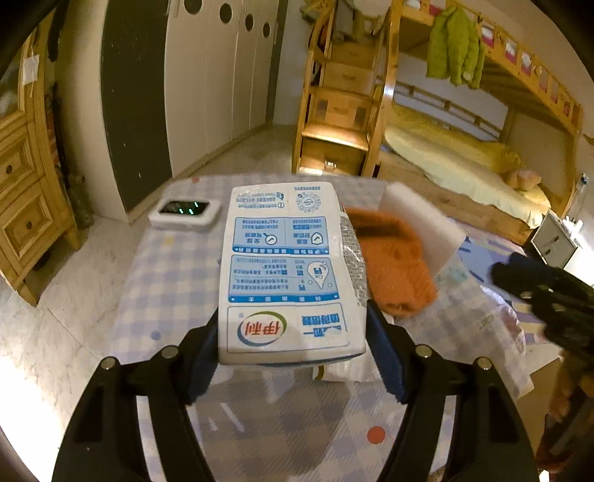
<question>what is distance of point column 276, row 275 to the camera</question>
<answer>101 millimeters</answer>
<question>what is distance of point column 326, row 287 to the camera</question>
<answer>99 millimeters</answer>
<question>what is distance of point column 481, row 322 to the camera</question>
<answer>203 millimeters</answer>
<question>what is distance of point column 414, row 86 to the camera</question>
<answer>1774 millimeters</answer>
